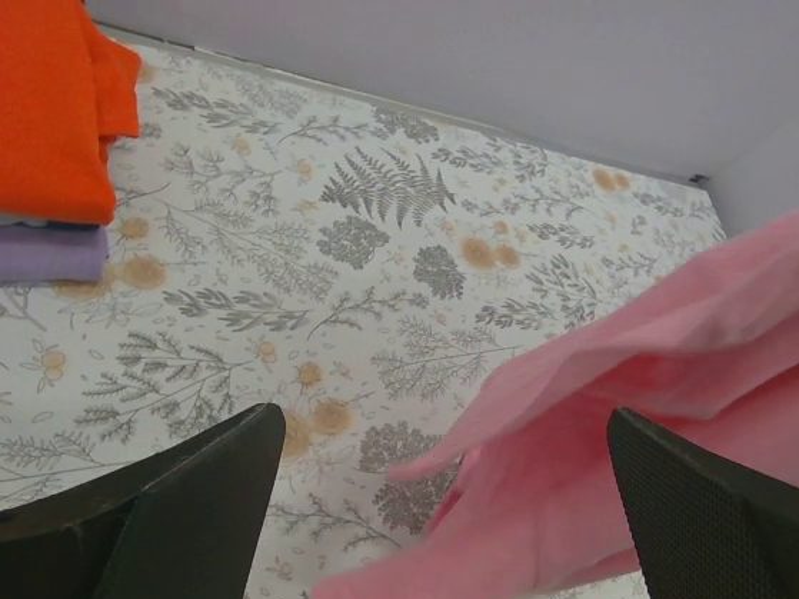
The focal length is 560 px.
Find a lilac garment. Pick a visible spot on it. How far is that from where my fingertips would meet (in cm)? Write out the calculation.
Where the fingertips would meet: pixel (441, 416), depth ≈ 14.9 cm
Lilac garment: pixel (46, 253), depth ≈ 36.6 cm
Forward = object depth − fingertip depth = 36.6 − 14.9 = 21.7 cm
Right of the fingertips ≈ -26.3 cm
Down from the fingertips ≈ -8.0 cm
Total distance = √(forward² + right² + down²) = √(21.7² + (-26.3)² + (-8.0)²) = 35.0 cm
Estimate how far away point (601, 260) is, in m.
0.695
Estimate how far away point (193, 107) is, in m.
0.495
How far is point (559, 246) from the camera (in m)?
0.667
